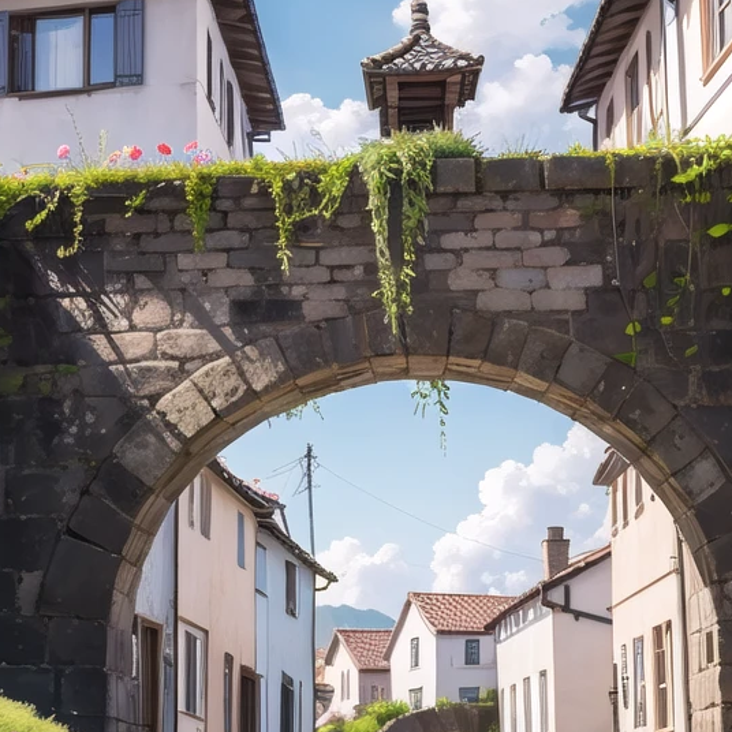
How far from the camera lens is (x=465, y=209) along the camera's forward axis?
11664 mm

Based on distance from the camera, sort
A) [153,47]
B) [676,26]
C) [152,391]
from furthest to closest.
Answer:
[153,47], [676,26], [152,391]

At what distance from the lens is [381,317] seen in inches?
454

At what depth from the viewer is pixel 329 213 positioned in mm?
11620

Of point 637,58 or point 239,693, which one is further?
point 239,693

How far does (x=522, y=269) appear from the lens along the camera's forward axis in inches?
457

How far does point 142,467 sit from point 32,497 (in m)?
0.78

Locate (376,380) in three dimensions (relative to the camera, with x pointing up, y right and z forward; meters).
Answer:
(-0.10, 0.07, 12.08)

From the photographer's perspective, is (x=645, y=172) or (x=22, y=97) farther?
(x=22, y=97)

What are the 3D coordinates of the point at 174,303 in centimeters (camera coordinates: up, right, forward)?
(42, -128, 1160)

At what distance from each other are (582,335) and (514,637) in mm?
23486

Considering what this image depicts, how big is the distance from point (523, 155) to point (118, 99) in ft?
33.5

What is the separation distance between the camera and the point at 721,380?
11.4 meters

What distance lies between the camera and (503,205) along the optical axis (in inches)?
460

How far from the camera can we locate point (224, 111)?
23.3 metres

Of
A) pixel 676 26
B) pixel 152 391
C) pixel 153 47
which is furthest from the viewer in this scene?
pixel 153 47

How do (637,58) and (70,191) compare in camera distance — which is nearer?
(70,191)

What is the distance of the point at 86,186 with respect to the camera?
11746 millimetres

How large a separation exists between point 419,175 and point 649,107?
6.64m

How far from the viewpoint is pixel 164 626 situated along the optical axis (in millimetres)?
16853

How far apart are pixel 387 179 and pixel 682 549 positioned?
369cm

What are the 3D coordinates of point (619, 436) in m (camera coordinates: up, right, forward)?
(-0.47, 1.70, 11.70)

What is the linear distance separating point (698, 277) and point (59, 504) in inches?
176
